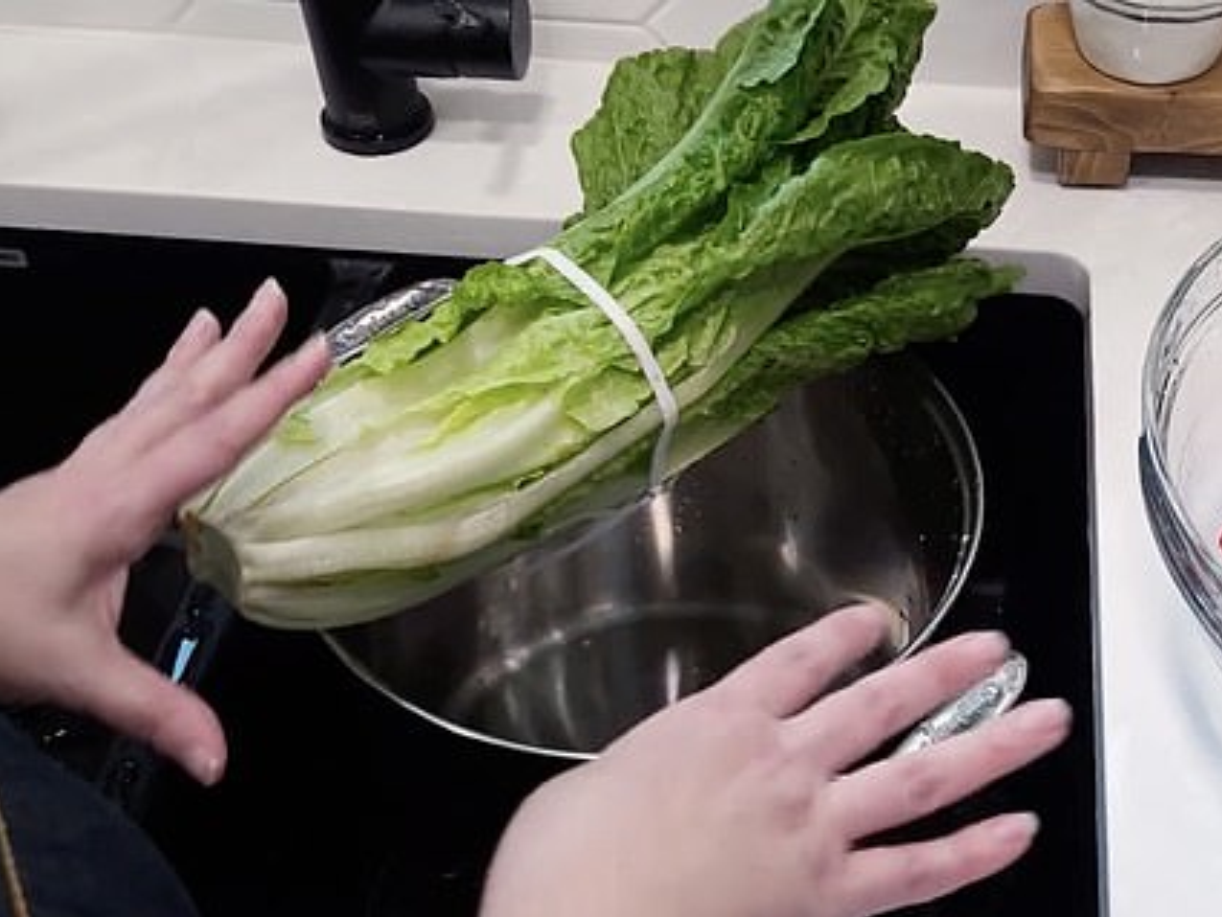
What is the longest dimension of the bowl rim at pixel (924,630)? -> 21.8 centimeters.
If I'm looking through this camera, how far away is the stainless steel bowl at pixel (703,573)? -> 98.9 centimeters.
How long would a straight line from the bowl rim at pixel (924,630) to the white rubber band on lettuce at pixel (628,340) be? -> 13.1 centimeters.
